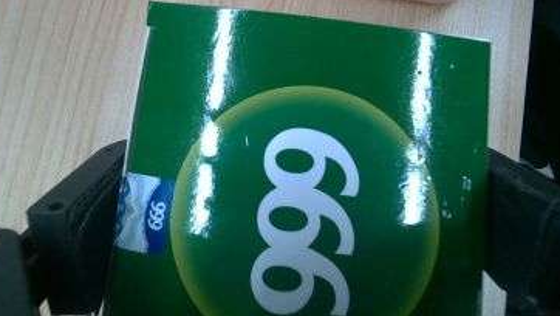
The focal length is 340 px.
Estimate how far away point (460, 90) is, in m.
0.074
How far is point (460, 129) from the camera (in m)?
0.073
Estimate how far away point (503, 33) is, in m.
0.154
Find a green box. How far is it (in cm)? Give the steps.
Pixel: (302, 205)
Edge pixels: (128, 159), (485, 180)
Size in the image = √((485 - 128)² + (180 - 159)²) = 358 px
Actual size ≈ 7.9 cm
Depth = focal length × actual size / size in the image = 340 × 7.9 / 358 = 7.5 cm
